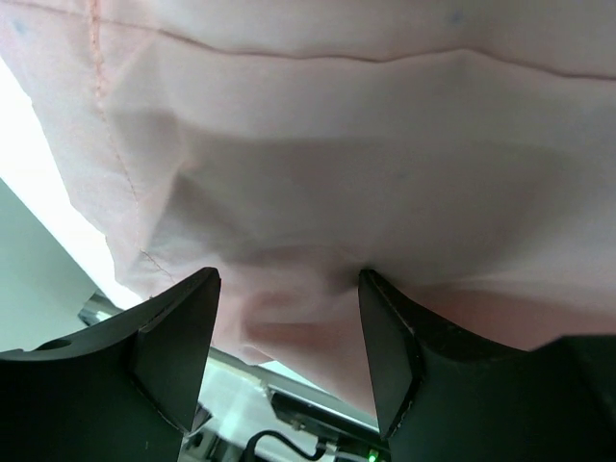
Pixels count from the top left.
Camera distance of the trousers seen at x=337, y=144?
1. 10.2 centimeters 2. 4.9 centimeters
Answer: 1
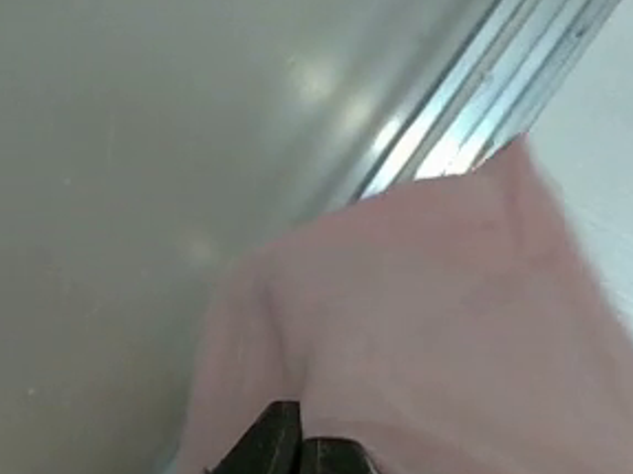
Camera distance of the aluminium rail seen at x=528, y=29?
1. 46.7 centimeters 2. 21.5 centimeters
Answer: 1
